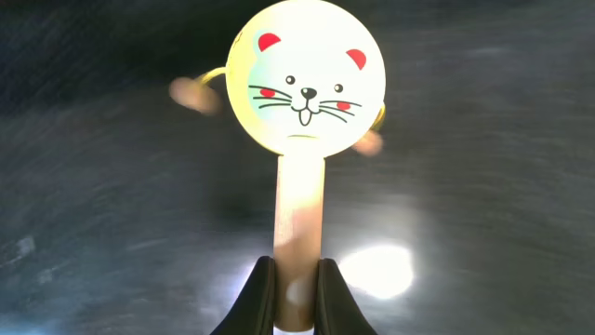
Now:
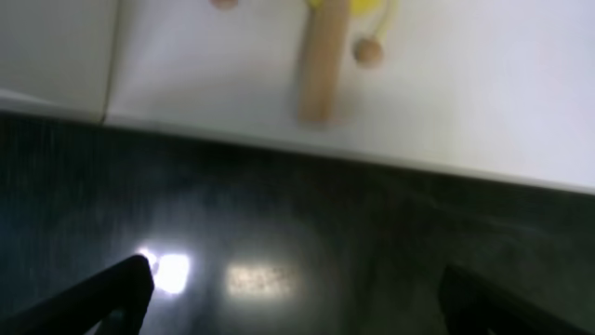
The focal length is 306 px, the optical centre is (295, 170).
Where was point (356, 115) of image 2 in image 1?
out of view
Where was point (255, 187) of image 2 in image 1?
[396, 22]
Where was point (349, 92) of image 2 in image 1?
out of view
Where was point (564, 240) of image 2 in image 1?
out of view
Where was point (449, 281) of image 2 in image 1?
on the gripper
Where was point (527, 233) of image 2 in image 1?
out of view
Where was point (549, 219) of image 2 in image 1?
out of view
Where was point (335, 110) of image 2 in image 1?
out of view
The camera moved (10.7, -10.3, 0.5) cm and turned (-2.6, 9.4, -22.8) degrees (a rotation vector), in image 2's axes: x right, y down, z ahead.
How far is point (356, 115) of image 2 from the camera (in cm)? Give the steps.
In image 1: out of view, so can't triangulate
Depth ≈ 14.3 cm
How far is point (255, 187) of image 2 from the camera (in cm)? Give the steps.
In image 1: (396, 22)
Lens distortion: small
With the camera's turn undone = (396, 22) rotated by (2.6, -9.4, 22.8) degrees = (395, 53)
Parallax in x = 395 - 255 = 140 px
Pixels from centre = 395 - 295 = 100 px
Depth = (focal length * move right - pixels from centre * move ahead) / parallax = (306 * 10.7 - 100 * 0.5) / 140 = (3274.2 - 50) / 140 = 3224.2 / 140 = 23.0 cm
